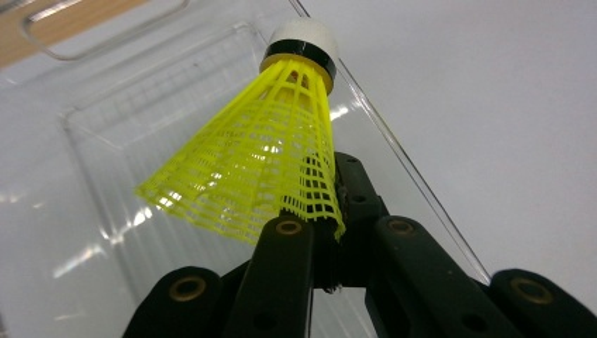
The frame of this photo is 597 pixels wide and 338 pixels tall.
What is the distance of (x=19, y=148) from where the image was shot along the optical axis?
0.670 feet

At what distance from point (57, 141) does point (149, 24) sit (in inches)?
4.10

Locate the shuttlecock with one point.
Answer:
[261, 162]

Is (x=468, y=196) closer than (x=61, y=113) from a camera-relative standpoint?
Yes

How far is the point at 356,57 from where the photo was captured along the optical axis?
21.1cm

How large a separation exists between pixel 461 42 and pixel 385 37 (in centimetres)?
5.3

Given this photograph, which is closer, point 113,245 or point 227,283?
point 227,283

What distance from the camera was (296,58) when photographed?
0.111 m

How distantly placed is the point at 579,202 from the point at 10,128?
371 mm

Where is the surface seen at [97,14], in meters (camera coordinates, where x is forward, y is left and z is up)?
(0.225, 0.149, 0.115)

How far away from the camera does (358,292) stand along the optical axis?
17.7 centimetres

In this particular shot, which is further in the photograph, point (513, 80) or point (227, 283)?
point (513, 80)

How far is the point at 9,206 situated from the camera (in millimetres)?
196

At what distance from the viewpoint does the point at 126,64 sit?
0.708 feet

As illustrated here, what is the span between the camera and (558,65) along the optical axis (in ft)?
0.673

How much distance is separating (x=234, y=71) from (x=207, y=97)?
2.6 centimetres

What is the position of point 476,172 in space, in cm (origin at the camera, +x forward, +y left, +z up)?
(19.0, -11.1, -0.2)

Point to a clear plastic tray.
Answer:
(106,141)

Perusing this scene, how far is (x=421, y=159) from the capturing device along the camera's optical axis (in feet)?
0.634
